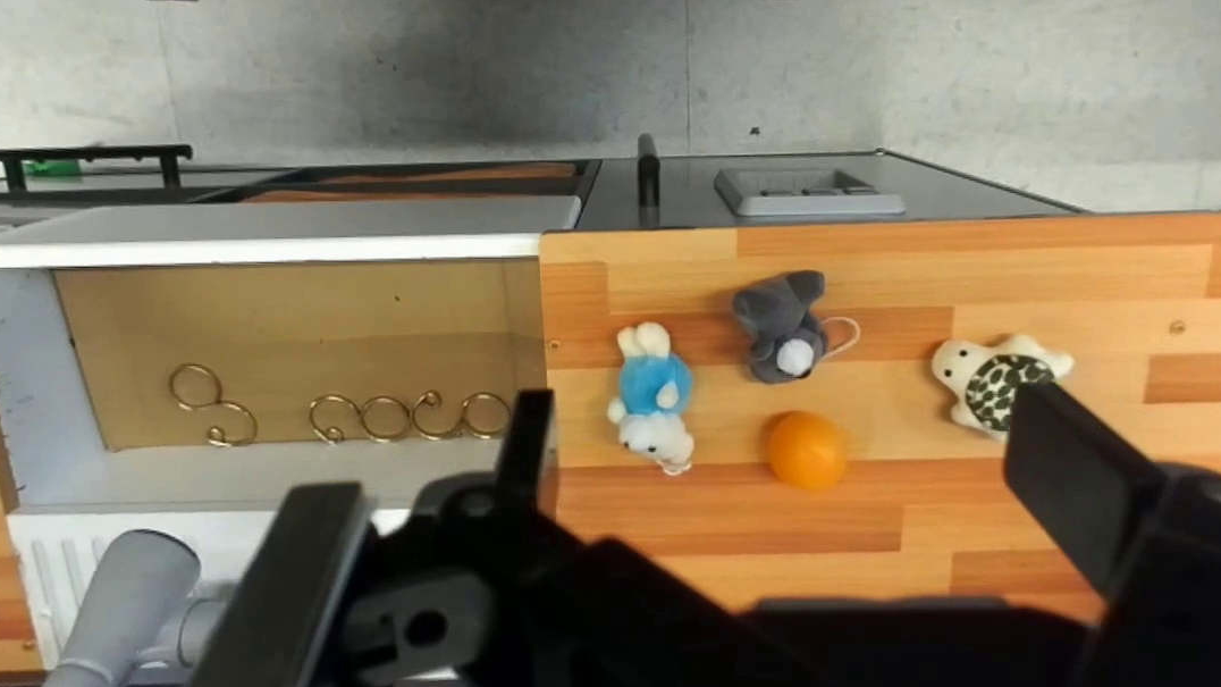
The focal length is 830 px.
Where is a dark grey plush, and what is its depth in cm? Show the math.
Location: (780, 324)
Edge pixels: (773, 276), (802, 378)
Apparent size = sqrt((802 - 773)^2 + (378 - 276)^2) = 106 px
Actual size: about 5.5 cm
Depth = focal length * actual size / apparent size = 830 * 5.5 / 106 = 43.1 cm
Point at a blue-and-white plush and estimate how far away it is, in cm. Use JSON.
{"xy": [654, 385], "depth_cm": 43.8}
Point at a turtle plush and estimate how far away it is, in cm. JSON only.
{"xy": [992, 377], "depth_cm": 43.8}
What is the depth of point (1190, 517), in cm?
10.9
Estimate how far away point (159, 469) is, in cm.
55.5
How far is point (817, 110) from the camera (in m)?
1.048
